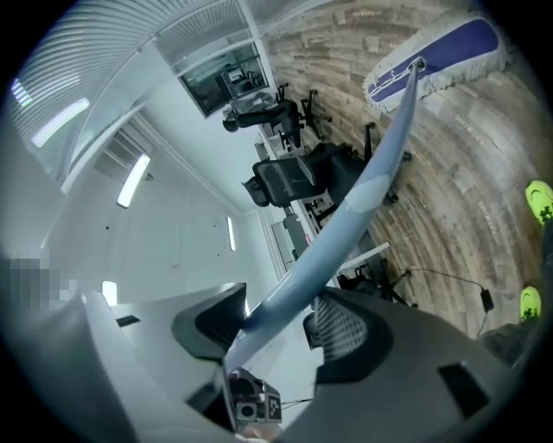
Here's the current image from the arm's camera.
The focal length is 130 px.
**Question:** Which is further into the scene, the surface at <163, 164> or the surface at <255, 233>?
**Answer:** The surface at <255, 233> is the farther one.

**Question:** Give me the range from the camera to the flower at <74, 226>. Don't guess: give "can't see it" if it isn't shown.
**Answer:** can't see it

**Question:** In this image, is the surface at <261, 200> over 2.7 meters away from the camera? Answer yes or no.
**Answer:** no

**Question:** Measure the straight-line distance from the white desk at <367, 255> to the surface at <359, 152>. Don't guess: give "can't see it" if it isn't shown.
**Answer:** Around 1.14 meters, point to point.

